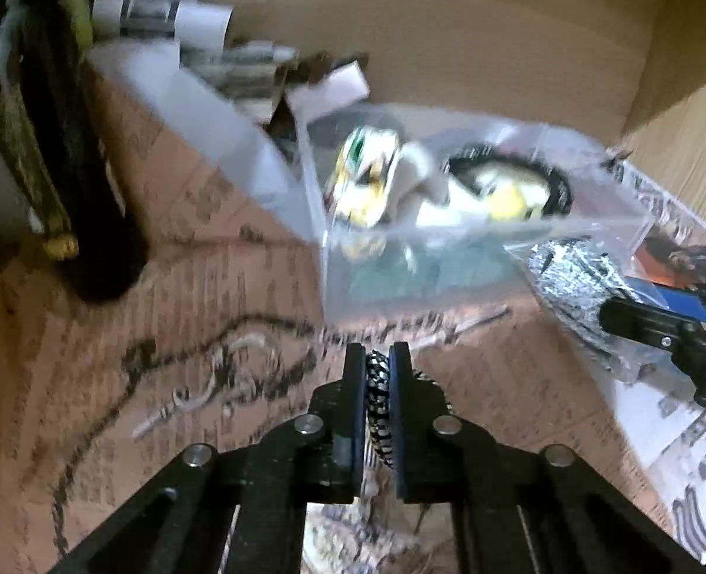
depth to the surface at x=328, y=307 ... 20 cm
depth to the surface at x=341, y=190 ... 18 cm
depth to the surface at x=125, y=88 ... 17 cm
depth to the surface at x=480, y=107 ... 39 cm
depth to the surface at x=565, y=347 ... 21 cm
